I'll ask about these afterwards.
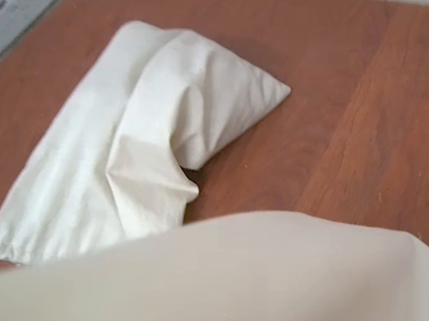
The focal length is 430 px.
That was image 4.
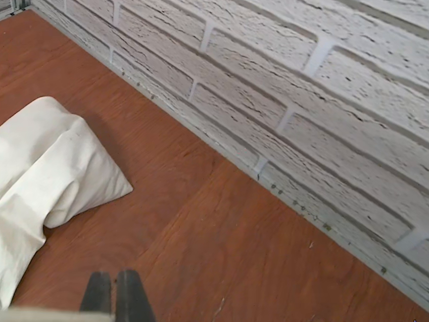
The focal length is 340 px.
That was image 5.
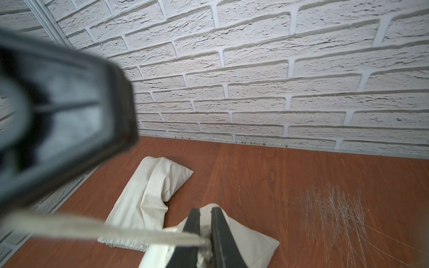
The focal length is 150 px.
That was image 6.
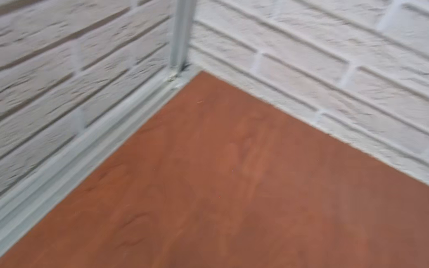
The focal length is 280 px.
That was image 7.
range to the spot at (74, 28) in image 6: 54 cm
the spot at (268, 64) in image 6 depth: 40 cm
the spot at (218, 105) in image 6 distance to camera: 53 cm
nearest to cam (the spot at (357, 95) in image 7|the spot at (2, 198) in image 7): the spot at (2, 198) in image 7
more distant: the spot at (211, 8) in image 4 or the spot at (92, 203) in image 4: the spot at (211, 8) in image 4
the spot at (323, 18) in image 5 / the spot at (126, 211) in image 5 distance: 31 cm
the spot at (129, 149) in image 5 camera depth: 50 cm
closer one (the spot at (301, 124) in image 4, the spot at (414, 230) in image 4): the spot at (414, 230) in image 4
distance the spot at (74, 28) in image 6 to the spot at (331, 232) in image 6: 94 cm
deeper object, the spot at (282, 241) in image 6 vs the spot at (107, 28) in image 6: the spot at (107, 28) in image 6
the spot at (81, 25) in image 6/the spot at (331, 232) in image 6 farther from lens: the spot at (81, 25) in image 6
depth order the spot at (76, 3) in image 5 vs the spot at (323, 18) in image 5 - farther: the spot at (76, 3) in image 5
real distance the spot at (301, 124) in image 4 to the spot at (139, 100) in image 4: 14 cm
